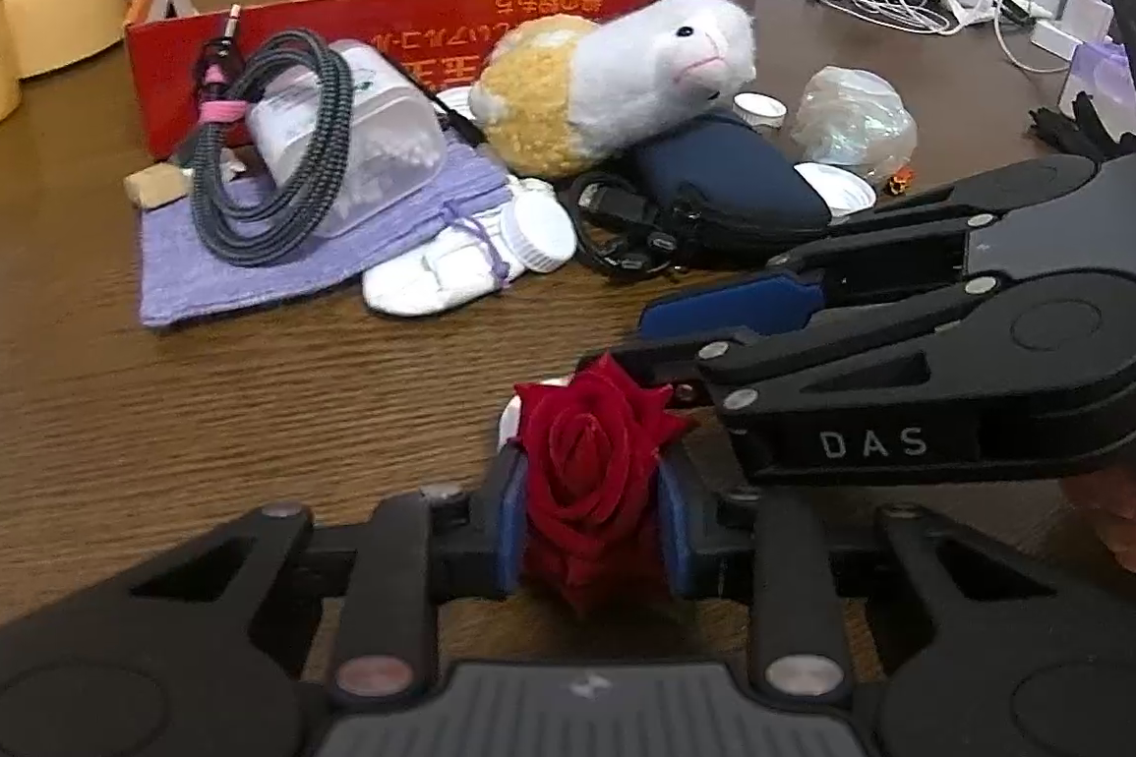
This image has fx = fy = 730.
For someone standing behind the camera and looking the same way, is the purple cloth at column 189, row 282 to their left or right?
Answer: left
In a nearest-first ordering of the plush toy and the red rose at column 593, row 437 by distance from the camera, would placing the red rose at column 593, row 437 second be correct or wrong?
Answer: wrong
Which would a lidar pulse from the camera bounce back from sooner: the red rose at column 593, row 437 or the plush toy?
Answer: the red rose
